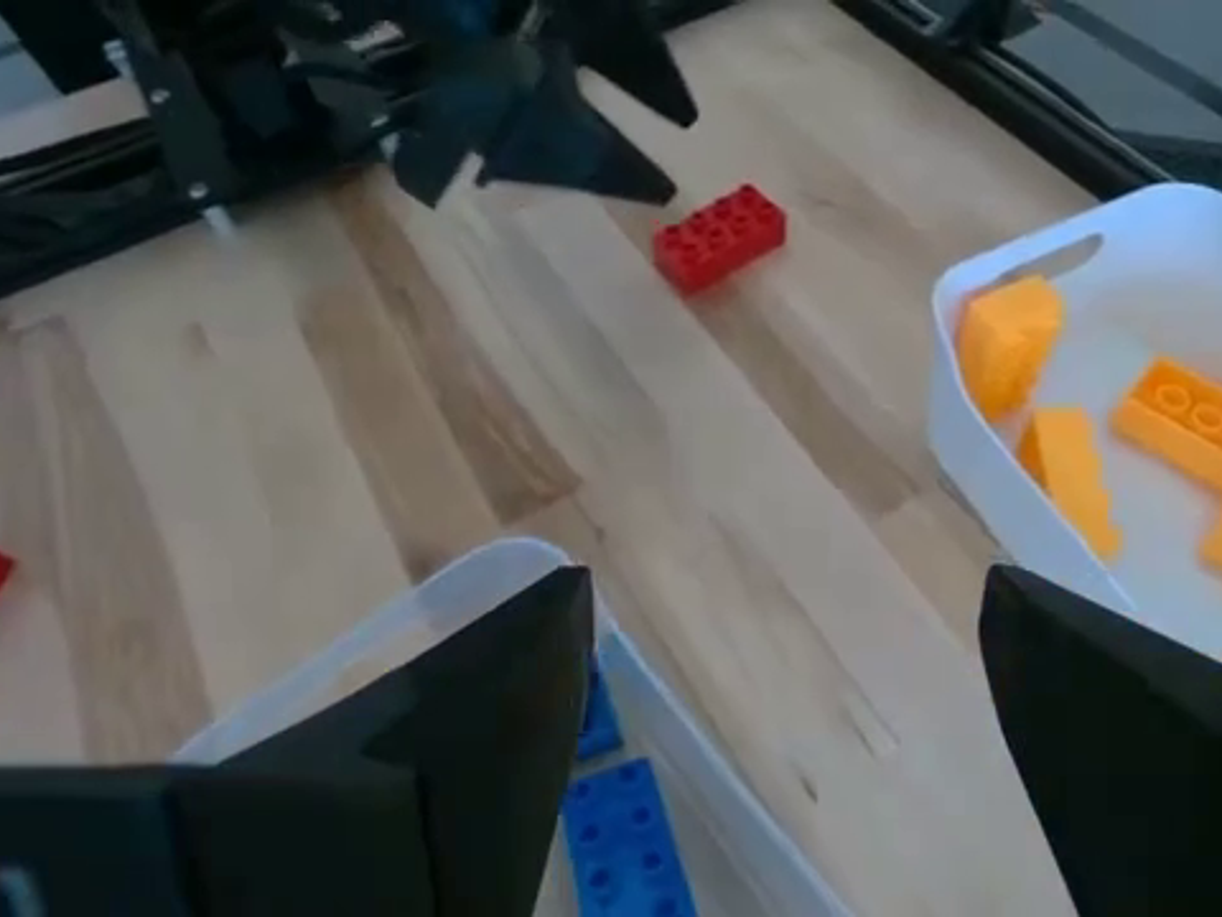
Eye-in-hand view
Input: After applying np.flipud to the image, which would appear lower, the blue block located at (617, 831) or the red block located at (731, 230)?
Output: The red block
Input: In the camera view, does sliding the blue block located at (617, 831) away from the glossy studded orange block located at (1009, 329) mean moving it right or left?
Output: Left
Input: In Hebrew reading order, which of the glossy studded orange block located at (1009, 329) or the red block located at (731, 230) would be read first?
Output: The glossy studded orange block
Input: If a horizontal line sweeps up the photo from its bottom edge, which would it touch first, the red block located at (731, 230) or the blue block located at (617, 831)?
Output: The blue block
